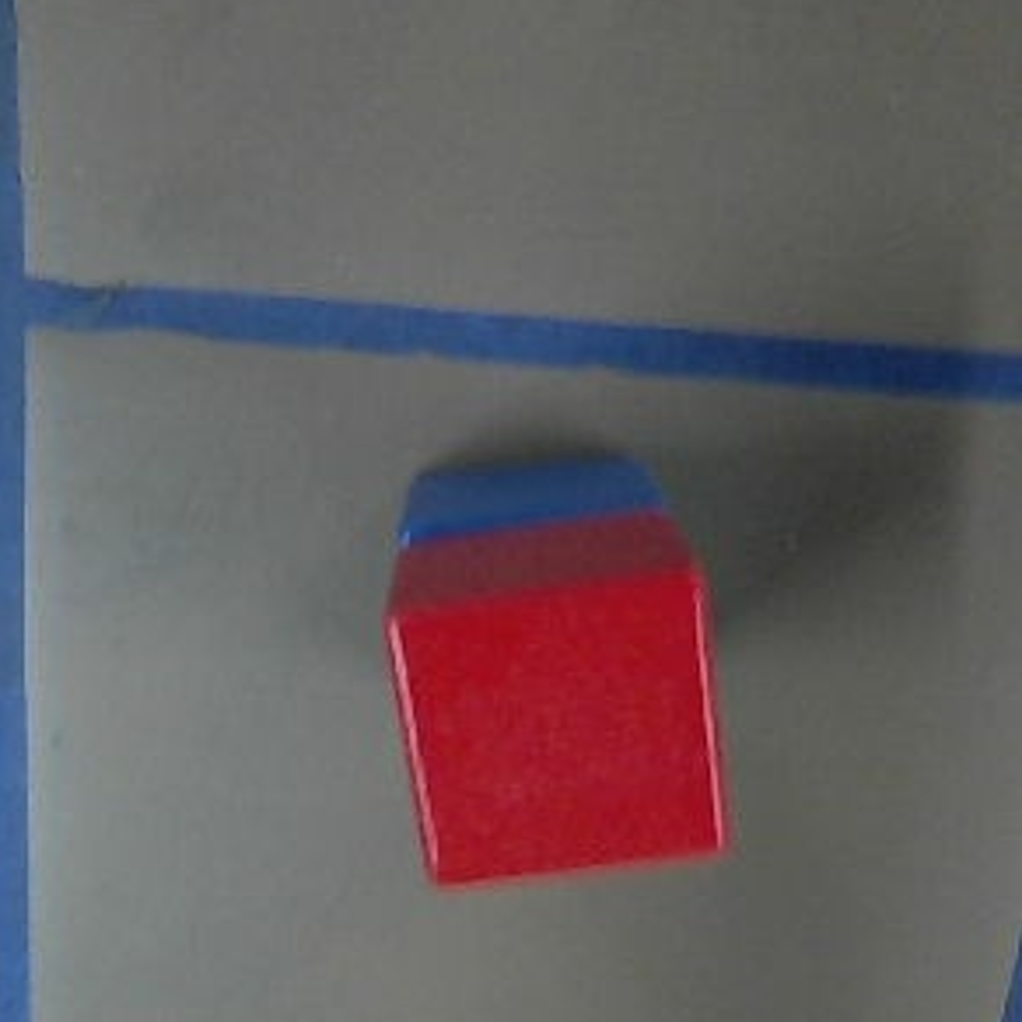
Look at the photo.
Q1. between the blue block at pixel (491, 495) and the red block at pixel (554, 649) which is further from camera
A1. the blue block

Q2. How far do you reckon the blue block at pixel (491, 495) is from the red block at pixel (554, 649), in inches?
A2. 2.7 inches

